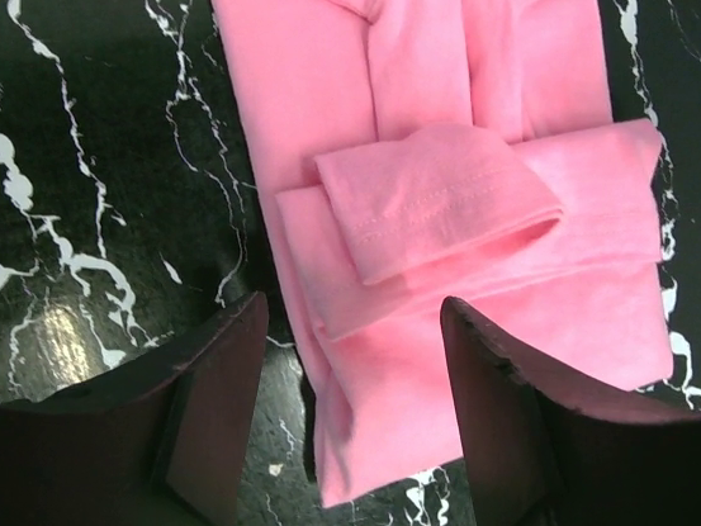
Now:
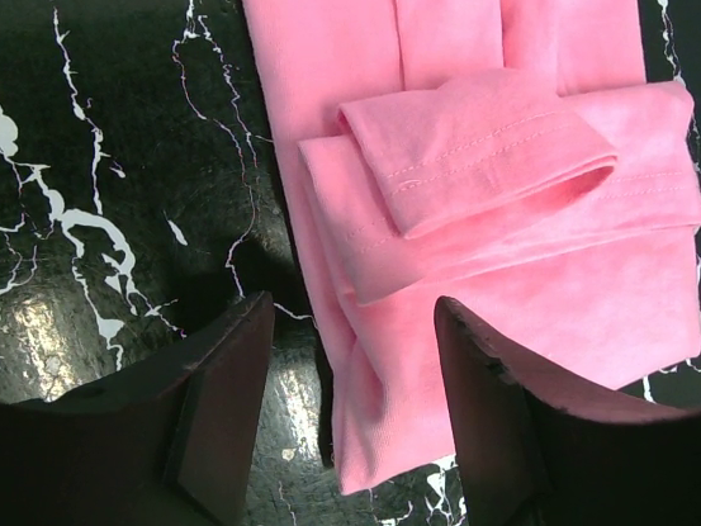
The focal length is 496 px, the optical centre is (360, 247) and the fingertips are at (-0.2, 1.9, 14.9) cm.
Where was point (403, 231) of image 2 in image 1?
[363, 278]
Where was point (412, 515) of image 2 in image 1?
out of view
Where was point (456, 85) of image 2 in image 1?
[419, 140]
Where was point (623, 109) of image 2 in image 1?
[586, 153]
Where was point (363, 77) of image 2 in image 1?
[338, 128]
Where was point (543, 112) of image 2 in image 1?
[493, 169]
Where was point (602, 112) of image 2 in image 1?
[565, 156]
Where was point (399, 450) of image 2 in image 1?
[372, 467]
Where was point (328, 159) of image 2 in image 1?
[302, 210]
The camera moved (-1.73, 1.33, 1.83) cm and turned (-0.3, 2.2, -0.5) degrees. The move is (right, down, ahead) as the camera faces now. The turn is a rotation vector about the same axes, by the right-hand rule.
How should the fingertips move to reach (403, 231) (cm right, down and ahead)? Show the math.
In image 1: (363, 278)
Lens distortion: small
With the camera's turn undone = (363, 278) rotated by (0.3, -2.2, 0.5) degrees = (344, 275)
Shift in x = 344 − 403 = -59 px
Pixels from centre = 344 − 360 = -16 px
Depth = (focal length × move right − pixels from centre × move ahead) / shift = (496 × (-1.73) − (-16) × 1.83) / (-59) = (-858.08 − (-29.28)) / (-59) = -828.8 / (-59) = 14.0 cm
Right of the camera = (x − centre x) × depth / focal length = (403 − 360) × 14.0 / 496 = 1.2 cm
Down from the camera = (y − centre y) × depth / focal length = (231 − 247) × 14.0 / 496 = -0.5 cm
From the fingertips = (right, down, depth) − fingertips = (1.2, -0.5, 14.0) − (-0.2, 1.9, 14.9) = (1.4, -2.4, -0.9) cm
Between the fingers? no
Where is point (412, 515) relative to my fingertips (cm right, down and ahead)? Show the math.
In image 1: out of view, so can't triangulate
Depth ≈ 21.4 cm
Right of the camera = (x − centre x) × depth / focal length = (412 − 360) × 21.4 / 496 = 2.2 cm
Down from the camera = (y − centre y) × depth / focal length = (515 − 247) × 21.4 / 496 = 11.6 cm
From the fingertips = (right, down, depth) − fingertips = (2.2, 11.6, 21.4) − (-0.2, 1.9, 14.9) = (2.4, 9.7, 6.5) cm
Between the fingers? no
